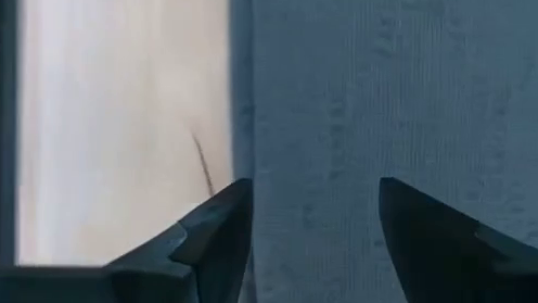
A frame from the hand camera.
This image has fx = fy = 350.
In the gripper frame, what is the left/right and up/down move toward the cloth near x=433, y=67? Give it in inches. 2.1in to the right and 1.2in up
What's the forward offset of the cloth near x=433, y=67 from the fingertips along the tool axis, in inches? 2.3in
